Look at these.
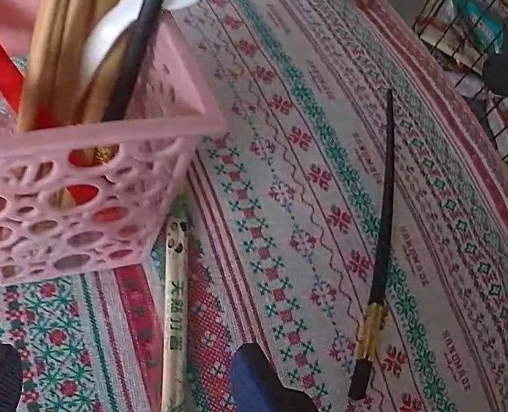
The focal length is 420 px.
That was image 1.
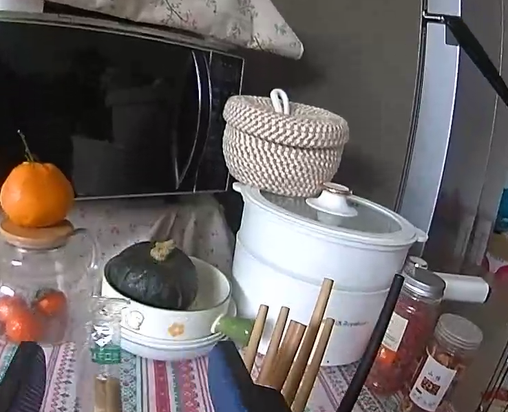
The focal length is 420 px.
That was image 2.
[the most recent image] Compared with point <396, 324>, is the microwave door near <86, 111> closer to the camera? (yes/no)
No.
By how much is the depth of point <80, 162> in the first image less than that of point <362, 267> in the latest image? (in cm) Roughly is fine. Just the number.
35
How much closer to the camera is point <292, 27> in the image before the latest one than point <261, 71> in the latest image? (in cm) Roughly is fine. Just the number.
60
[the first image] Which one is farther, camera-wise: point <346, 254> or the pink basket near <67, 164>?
point <346, 254>
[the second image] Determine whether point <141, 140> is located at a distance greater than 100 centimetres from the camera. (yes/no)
No.
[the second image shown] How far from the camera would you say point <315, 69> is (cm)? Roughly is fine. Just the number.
86
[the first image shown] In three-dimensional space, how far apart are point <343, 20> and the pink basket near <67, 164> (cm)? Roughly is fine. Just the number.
36
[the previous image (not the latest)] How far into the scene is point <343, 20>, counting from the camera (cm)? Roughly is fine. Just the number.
39
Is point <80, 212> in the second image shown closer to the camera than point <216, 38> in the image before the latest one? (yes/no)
No.
